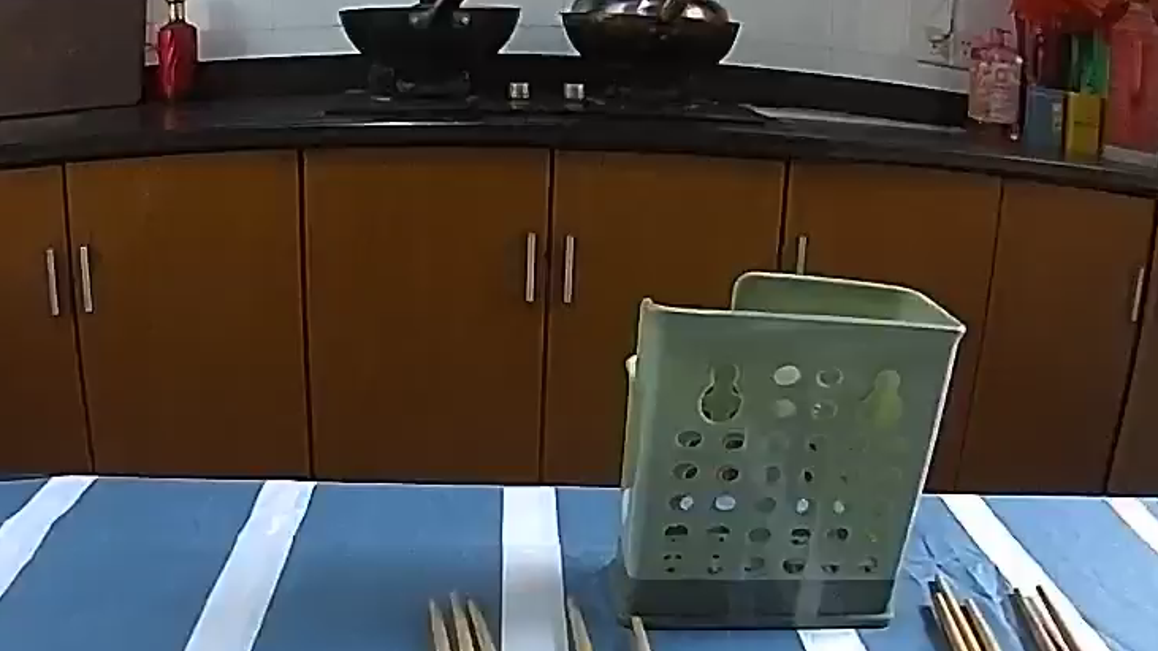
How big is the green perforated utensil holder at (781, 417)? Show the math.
Real span ≈ 15.7 cm
Edge pixels: (774, 624), (803, 278)
Span in the image = √((803 − 774)² + (624 − 278)²) = 347 px
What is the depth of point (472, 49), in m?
1.578
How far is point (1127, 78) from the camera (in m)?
1.630
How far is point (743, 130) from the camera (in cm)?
146.3
